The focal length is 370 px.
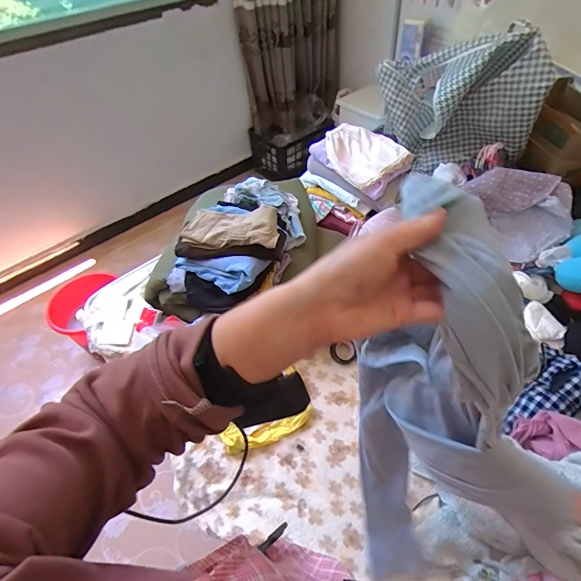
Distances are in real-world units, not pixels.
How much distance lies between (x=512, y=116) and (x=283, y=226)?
0.798 metres

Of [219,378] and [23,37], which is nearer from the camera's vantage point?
[219,378]

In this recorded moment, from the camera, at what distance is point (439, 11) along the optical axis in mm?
1655

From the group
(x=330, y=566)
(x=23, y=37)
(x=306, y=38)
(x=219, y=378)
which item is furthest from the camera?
(x=306, y=38)

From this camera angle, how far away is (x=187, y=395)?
274 mm

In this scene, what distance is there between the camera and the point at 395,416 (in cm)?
47.6

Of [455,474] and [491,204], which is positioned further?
[491,204]

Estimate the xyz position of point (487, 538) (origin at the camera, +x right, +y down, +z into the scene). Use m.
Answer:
(0.359, 0.452, 0.665)

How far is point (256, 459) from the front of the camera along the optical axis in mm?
819

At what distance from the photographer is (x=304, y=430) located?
0.864 metres

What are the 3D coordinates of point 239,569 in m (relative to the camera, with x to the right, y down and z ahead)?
(-0.038, 0.210, 0.276)

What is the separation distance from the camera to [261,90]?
1967mm

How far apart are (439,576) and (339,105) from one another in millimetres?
2105

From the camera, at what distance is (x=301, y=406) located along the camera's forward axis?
1.036ft

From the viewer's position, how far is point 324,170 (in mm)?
1267

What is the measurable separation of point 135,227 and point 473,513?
6.127ft

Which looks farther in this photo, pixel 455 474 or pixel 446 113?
pixel 446 113

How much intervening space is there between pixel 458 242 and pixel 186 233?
75.3 cm

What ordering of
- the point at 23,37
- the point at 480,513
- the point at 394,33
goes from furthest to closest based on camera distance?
the point at 394,33, the point at 23,37, the point at 480,513

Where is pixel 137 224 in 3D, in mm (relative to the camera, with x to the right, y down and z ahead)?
(-807, -349, 1924)

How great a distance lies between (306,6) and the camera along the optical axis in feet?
6.027

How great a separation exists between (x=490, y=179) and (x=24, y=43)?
1446 mm

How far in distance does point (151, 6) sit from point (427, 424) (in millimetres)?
1760
